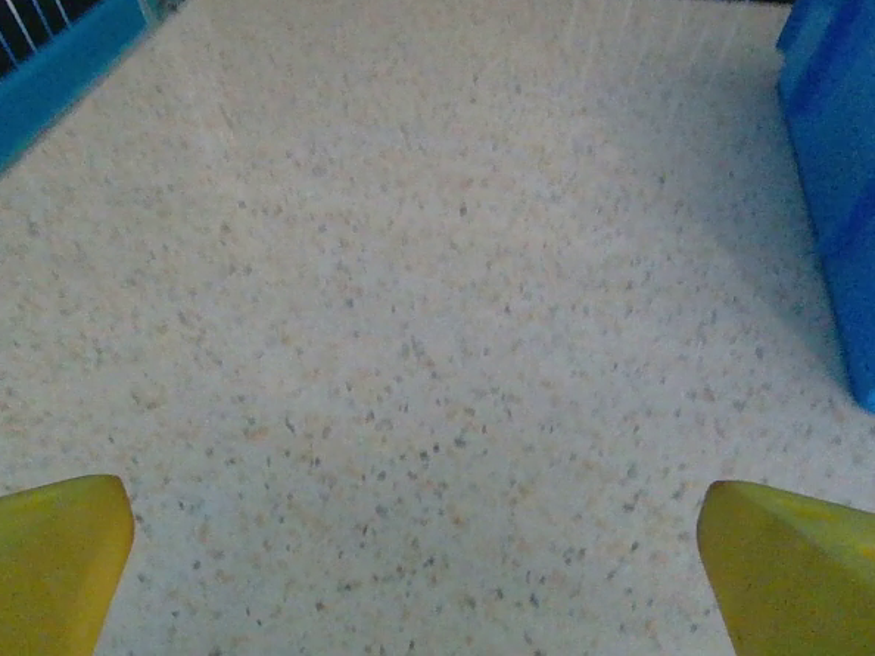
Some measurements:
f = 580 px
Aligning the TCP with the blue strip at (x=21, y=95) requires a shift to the left.
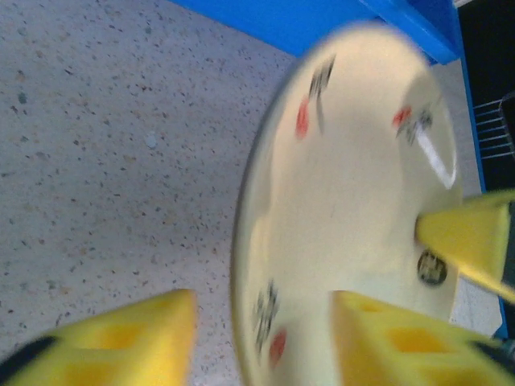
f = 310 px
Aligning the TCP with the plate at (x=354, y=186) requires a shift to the right.
